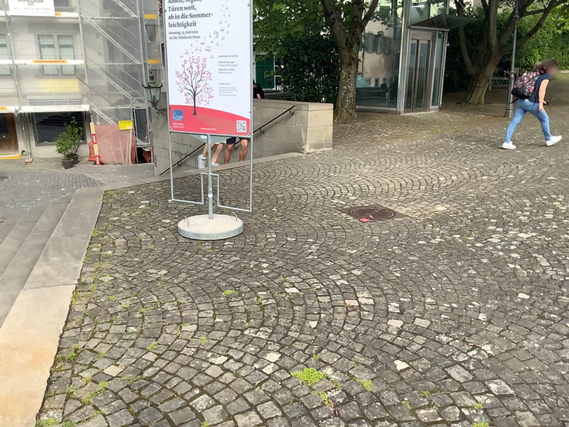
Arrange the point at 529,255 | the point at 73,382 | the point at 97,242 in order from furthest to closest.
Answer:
the point at 97,242 → the point at 529,255 → the point at 73,382

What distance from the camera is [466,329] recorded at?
9.29ft

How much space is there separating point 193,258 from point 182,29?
2111 mm

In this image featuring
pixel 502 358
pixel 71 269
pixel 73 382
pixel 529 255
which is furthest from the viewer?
pixel 529 255

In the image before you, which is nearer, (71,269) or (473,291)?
(473,291)

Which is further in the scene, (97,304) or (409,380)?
(97,304)

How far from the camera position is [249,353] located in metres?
2.56

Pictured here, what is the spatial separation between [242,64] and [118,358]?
107 inches

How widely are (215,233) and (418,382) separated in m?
2.55

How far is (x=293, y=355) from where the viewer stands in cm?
255

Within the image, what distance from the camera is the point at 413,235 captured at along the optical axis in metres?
4.42

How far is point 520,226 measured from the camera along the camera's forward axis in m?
4.52

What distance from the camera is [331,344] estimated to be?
2664mm

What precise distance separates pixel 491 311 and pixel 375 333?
0.84 meters

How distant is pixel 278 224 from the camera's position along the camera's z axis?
4789mm

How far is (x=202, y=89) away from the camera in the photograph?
4.39 meters

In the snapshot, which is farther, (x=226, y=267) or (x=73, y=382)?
(x=226, y=267)

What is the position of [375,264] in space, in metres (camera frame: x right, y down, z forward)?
(0.78, 0.41, 3.82)

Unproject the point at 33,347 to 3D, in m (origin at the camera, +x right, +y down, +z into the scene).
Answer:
(-1.34, 0.72, 2.56)

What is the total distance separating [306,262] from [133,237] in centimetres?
165

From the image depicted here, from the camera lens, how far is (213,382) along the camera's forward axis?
7.57 feet

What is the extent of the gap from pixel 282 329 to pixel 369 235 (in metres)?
1.90

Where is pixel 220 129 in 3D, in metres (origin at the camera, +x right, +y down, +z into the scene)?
(-0.56, -0.79, 4.41)
